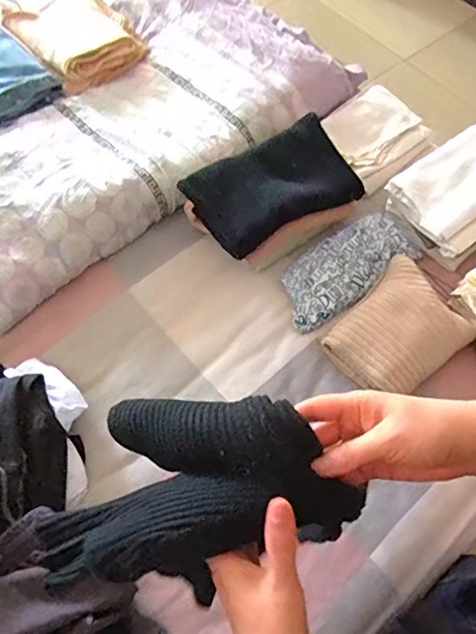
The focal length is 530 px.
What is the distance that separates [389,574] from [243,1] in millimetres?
1225

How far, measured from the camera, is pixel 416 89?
1.972m

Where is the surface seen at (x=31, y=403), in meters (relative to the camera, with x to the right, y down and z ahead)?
(-0.316, 0.132, 0.812)

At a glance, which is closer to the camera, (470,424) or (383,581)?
(470,424)

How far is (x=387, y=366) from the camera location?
0.878 metres

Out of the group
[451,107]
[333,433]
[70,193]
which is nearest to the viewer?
[333,433]

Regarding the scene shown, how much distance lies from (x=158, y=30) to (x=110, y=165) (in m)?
0.399

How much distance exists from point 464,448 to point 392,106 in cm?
93.2

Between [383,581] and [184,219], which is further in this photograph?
[184,219]

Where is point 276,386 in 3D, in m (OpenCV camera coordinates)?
(0.067, 0.121, 0.921)

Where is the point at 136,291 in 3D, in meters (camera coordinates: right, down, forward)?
(-0.186, -0.046, 0.983)

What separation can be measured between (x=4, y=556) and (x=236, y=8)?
118.2 cm

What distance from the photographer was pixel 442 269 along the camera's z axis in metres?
1.017

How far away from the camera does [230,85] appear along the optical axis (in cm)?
109.5

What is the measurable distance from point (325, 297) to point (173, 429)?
58.6 centimetres

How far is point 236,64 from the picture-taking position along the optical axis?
3.675 ft

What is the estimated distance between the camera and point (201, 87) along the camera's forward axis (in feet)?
3.611

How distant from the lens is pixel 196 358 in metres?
0.934

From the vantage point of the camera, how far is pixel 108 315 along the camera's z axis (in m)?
0.965

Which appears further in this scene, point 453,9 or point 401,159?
point 453,9

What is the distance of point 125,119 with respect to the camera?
106.8cm

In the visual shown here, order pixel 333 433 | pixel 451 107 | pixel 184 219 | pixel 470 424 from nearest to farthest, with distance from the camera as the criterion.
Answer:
pixel 470 424, pixel 333 433, pixel 184 219, pixel 451 107

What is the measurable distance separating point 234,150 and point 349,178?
0.232m
